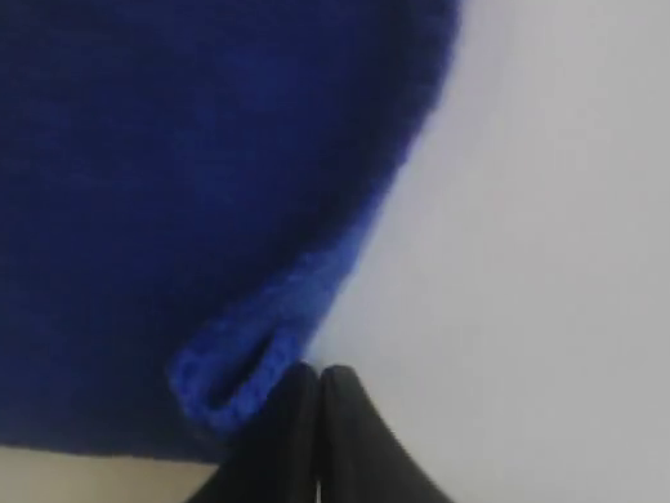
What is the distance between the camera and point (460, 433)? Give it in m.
0.140 m
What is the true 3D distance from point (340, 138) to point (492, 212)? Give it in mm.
31 mm
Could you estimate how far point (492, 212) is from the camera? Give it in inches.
4.6 in
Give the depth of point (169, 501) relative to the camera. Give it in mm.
152 mm
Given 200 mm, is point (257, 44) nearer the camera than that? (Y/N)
Y
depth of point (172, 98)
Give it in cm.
11.1 cm
